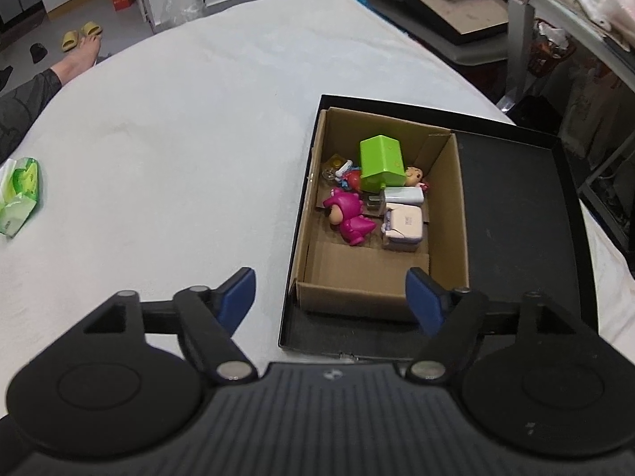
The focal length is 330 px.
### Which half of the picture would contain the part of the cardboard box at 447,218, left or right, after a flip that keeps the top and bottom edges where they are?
left

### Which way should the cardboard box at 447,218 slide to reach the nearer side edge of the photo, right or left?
right

